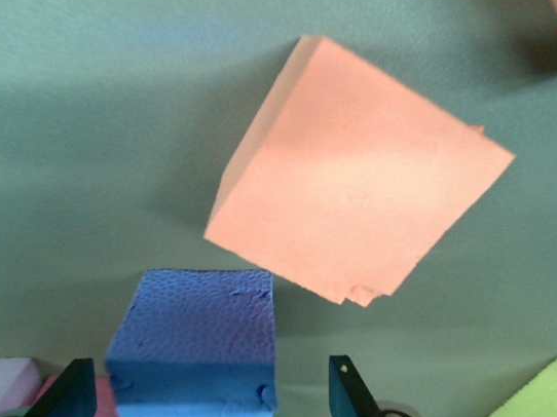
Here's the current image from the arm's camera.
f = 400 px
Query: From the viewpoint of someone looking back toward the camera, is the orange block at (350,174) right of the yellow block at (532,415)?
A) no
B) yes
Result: B) yes
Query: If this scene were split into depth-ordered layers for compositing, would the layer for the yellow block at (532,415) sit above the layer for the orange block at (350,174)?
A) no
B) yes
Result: A) no
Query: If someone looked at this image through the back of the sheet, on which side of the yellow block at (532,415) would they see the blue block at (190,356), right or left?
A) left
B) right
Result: B) right
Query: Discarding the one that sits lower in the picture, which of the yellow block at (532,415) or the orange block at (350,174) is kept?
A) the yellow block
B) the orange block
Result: B) the orange block
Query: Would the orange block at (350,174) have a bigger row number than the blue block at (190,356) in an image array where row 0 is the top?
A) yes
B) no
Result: B) no
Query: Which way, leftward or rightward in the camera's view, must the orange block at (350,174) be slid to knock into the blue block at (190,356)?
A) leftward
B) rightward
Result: A) leftward
